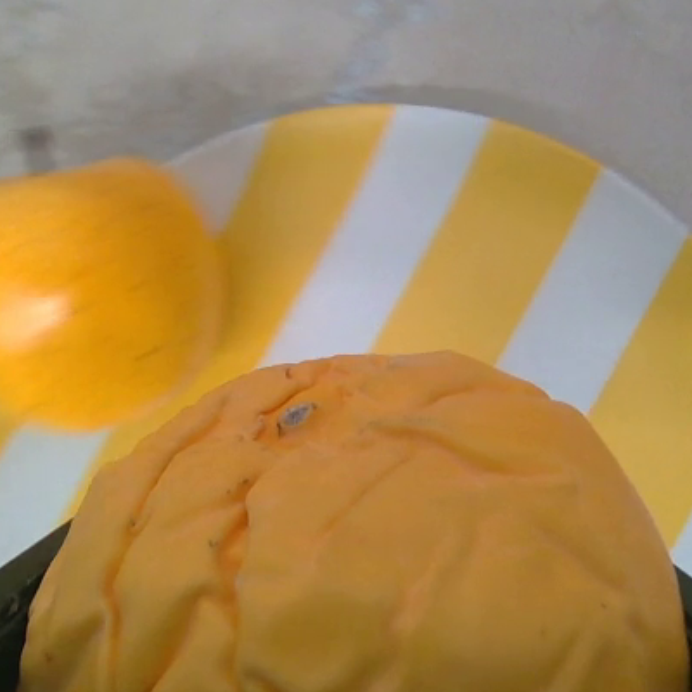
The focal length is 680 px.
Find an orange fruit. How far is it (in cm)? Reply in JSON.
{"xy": [358, 551], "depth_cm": 6.5}
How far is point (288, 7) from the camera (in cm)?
24.0
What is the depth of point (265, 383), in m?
0.090
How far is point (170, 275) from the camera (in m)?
0.167
